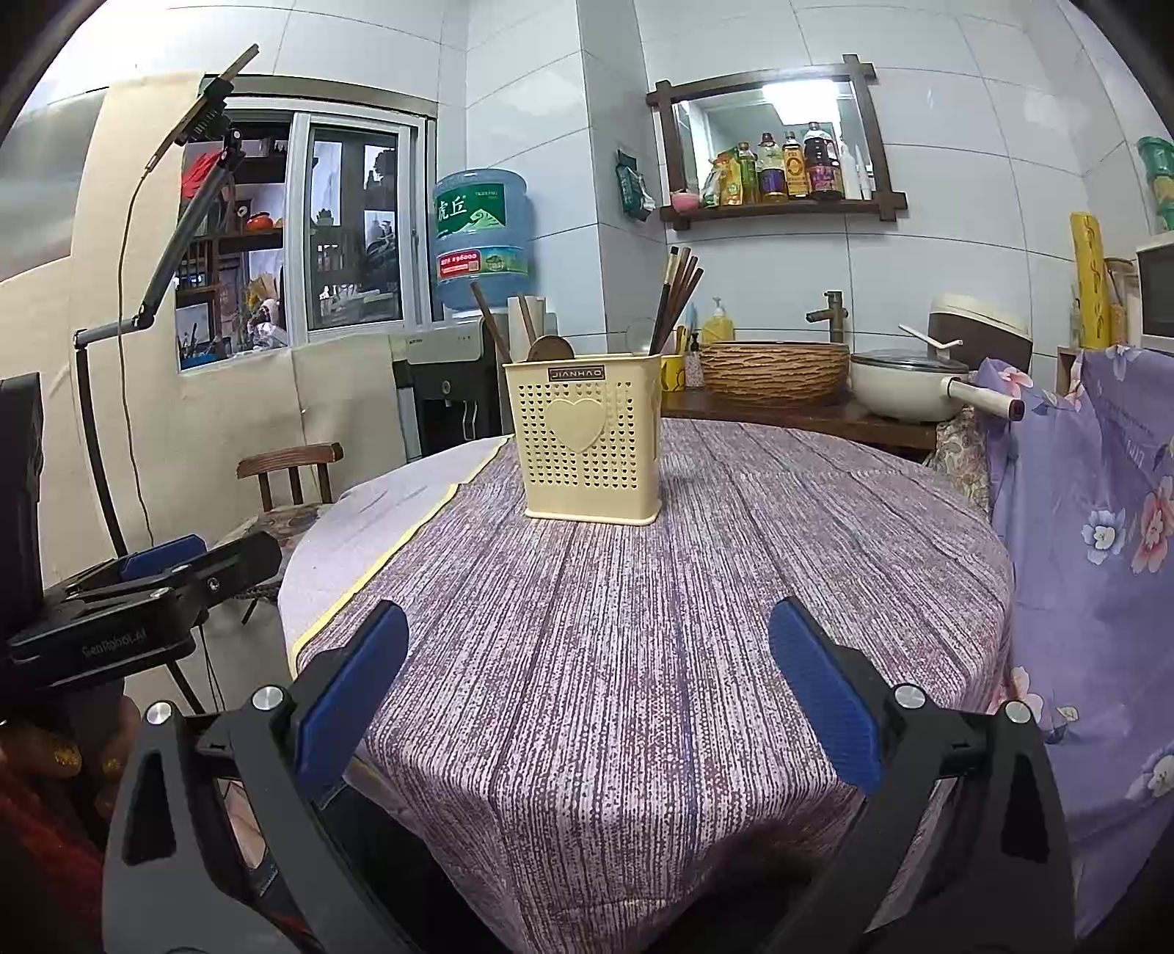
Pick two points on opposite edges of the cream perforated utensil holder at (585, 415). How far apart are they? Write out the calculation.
True size ≈ 13.3 cm
Edges: (516, 439), (658, 439)
Size in the image = 658 - 516 = 142 px
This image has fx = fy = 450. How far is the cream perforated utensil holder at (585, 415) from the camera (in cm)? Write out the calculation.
Distance = focal length * true size / size in the image = 450 * 13.3 / 142 = 42.1 cm
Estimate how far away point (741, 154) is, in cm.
101.6
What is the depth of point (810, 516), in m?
0.395
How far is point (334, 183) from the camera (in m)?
0.944
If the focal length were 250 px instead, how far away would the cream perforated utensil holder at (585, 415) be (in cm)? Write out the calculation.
Distance = focal length * true size / size in the image = 250 * 13.3 / 142 = 23.4 cm
